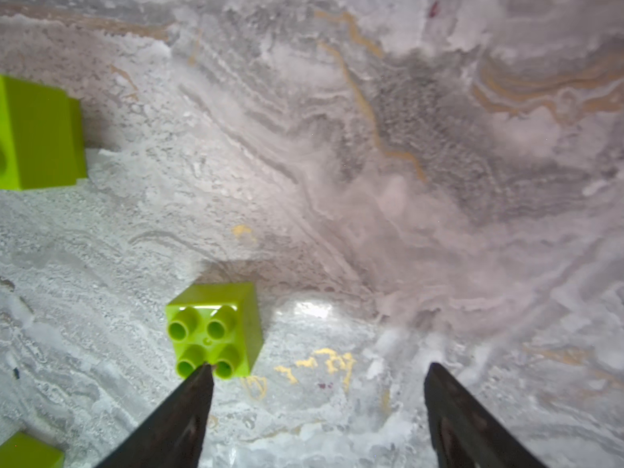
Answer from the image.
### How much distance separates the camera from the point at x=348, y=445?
approximately 14.0 cm

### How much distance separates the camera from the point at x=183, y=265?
approximately 12.8 cm

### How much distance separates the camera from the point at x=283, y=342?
approximately 13.1 cm

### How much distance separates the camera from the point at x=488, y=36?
approximately 9.2 cm

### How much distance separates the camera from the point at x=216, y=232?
approximately 12.2 cm

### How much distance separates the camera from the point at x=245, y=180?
approximately 11.5 cm

